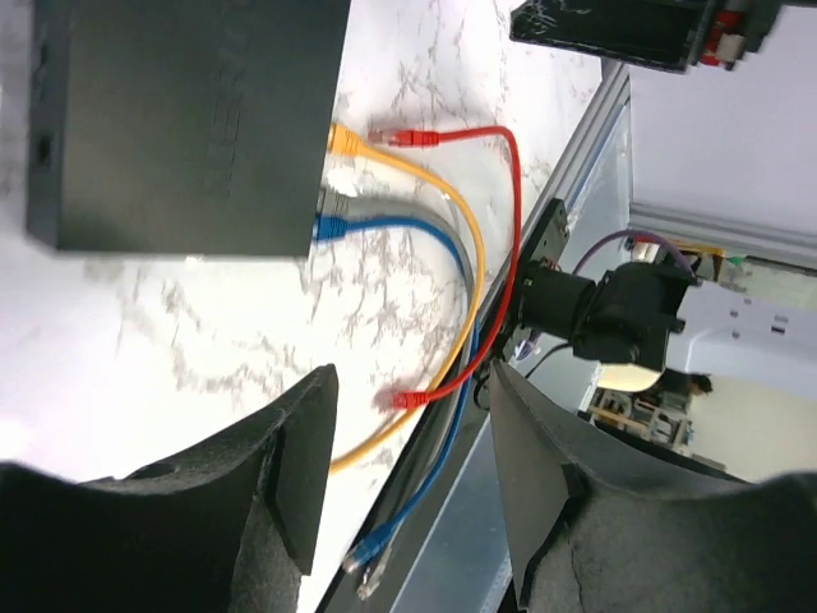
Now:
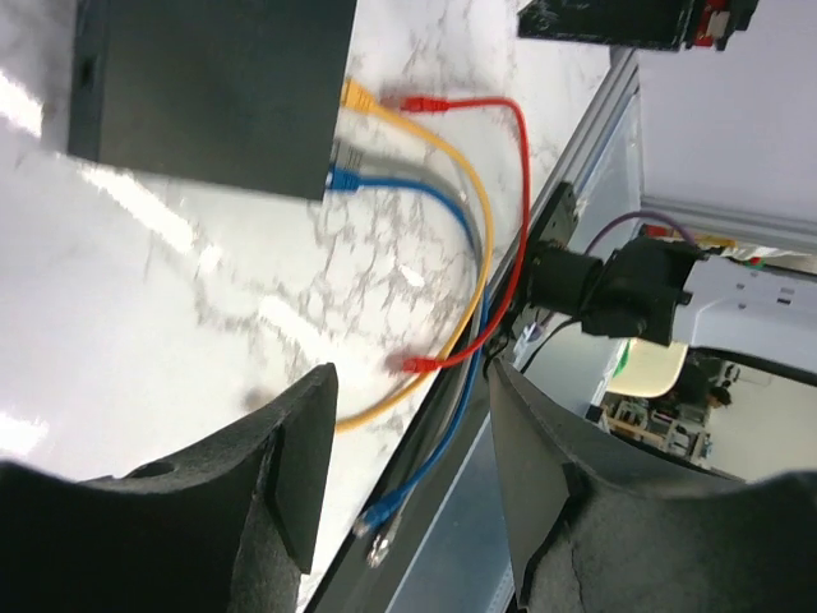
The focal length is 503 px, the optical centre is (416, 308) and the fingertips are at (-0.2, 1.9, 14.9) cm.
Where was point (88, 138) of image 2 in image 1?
[48, 217]
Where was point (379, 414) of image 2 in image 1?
[369, 451]
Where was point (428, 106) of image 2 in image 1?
[418, 140]
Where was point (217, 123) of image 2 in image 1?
[193, 191]
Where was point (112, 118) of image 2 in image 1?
[74, 199]
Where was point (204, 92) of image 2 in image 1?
[178, 160]
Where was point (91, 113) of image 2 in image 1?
[49, 191]
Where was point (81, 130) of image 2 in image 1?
[39, 207]
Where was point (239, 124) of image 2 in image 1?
[217, 189]
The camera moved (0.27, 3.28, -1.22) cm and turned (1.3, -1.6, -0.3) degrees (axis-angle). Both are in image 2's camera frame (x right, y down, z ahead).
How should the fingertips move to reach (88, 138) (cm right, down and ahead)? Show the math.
Match in image 1: (48, 217)
Lens distortion: small
Corrected for the turn = (48, 217) rotated by (-1.3, 1.6, 0.3) degrees = (71, 229)
Parallax in y = 229 - 138 = 91 px
Pixels from centre = 229 - 308 = -79 px
Depth = (focal length · move down - pixels from centre · move ahead) / parallax = (503 · 3.28 - (-79) · (-1.22)) / 91 = (1649.84 - 96.38) / 91 = 1553.46 / 91 = 17.1 cm
Right of the camera = (x - centre x) · depth / focal length = (88 - 416) · 17.1 / 503 = -11.2 cm
Down from the camera = (y - centre y) · depth / focal length = (138 - 308) · 17.1 / 503 = -5.8 cm
Offset = (right, down, depth) - fingertips = (-11.2, -5.8, 17.1) - (-0.2, 1.9, 14.9) = (-11.0, -7.7, 2.2) cm
Between the fingers? no
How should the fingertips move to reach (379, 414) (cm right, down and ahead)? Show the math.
Match in image 1: (369, 451)
Lens distortion: small
Corrected for the turn = (369, 451) rotated by (-1.3, 1.6, 0.3) degrees = (382, 463)
Parallax in y = 463 - 414 = 49 px
Pixels from centre = 463 - 308 = 155 px
Depth = (focal length · move down - pixels from centre · move ahead) / parallax = (503 · 3.28 - 155 · (-1.22)) / 49 = (1649.84 - (-189.1)) / 49 = 1838.94 / 49 = 37.5 cm
Right of the camera = (x - centre x) · depth / focal length = (379 - 416) · 37.5 / 503 = -2.8 cm
Down from the camera = (y - centre y) · depth / focal length = (414 - 308) · 37.5 / 503 = 7.9 cm
Offset = (right, down, depth) - fingertips = (-2.8, 7.9, 37.5) - (-0.2, 1.9, 14.9) = (-2.6, 6.0, 22.6) cm
Between the fingers? no
